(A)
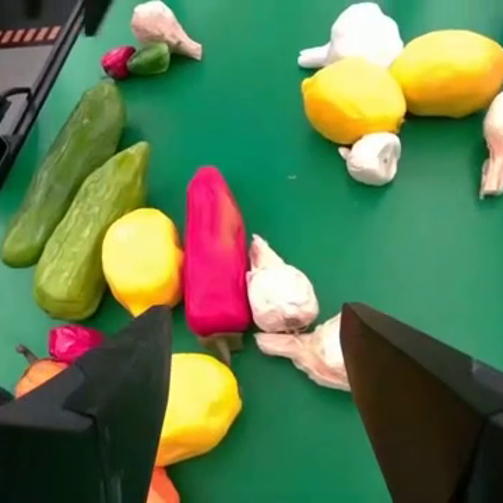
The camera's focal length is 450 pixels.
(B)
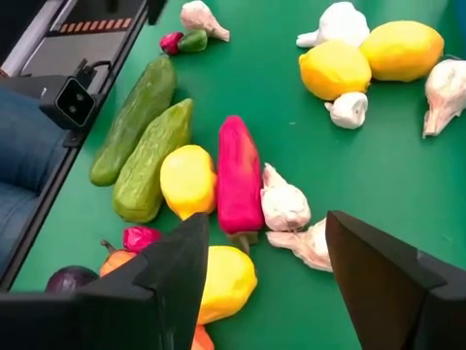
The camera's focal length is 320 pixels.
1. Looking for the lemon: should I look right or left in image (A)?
Right
